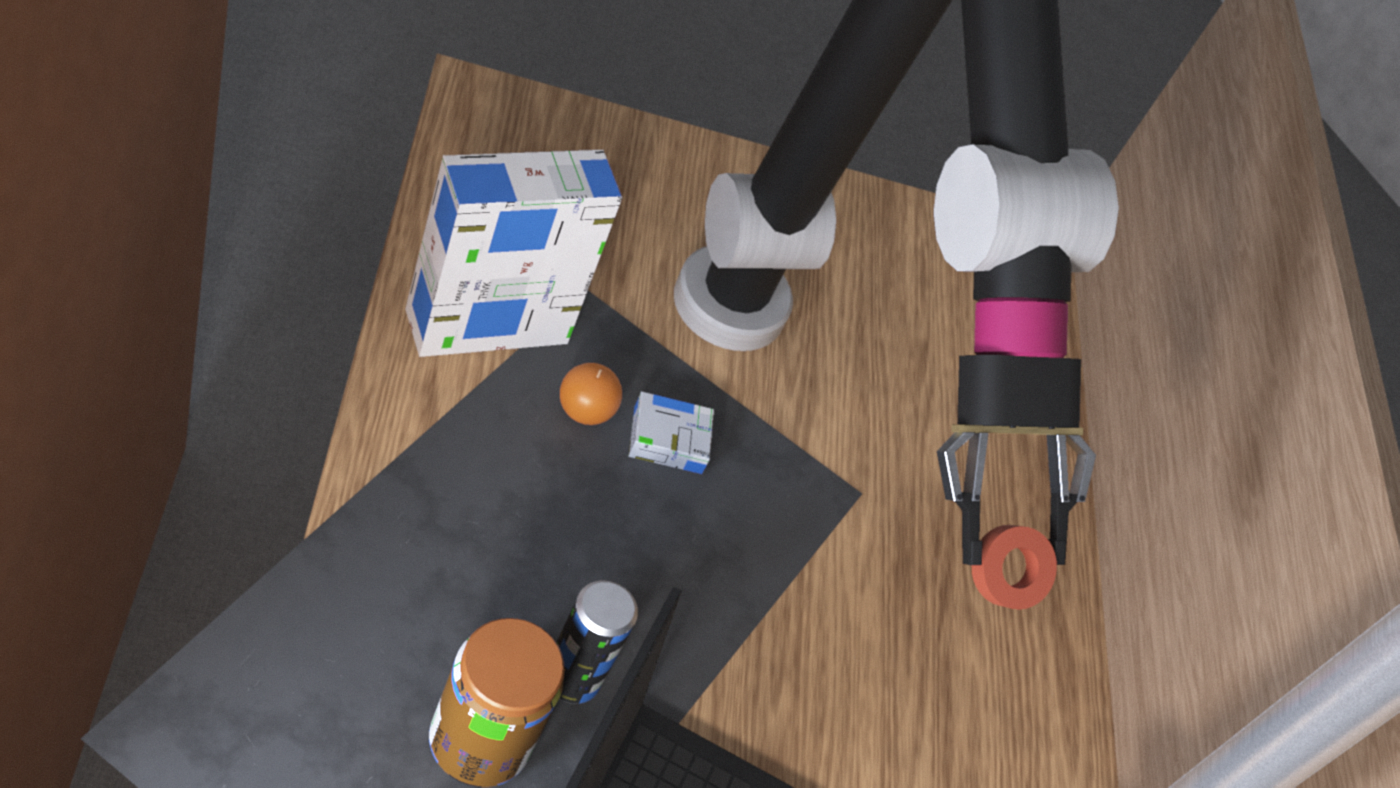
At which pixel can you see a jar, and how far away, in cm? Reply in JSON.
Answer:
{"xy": [496, 702], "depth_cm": 129.8}

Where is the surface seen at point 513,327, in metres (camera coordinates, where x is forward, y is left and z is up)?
(1.668, 0.186, 0.066)

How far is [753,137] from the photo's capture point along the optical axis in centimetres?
340.7

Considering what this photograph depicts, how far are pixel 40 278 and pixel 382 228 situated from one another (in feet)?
5.50

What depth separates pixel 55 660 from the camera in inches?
72.95

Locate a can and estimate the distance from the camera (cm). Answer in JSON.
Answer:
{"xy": [594, 638], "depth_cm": 138.6}

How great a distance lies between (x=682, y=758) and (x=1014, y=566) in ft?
1.47

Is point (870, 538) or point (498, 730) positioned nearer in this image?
point (498, 730)

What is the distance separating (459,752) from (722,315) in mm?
590

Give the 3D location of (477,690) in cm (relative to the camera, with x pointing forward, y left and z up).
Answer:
(130.0, 17.3, -23.1)

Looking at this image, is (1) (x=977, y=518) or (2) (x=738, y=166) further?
(2) (x=738, y=166)

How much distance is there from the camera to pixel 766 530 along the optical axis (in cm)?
165.6

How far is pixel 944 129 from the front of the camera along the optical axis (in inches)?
141.82

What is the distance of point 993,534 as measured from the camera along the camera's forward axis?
50.51 inches

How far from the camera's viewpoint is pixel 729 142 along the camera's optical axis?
198.1 cm

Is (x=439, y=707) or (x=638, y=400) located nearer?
(x=439, y=707)

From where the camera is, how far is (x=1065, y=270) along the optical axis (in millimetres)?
1269

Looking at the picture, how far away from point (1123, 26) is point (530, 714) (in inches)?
124.77

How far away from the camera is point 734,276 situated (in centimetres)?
173.7
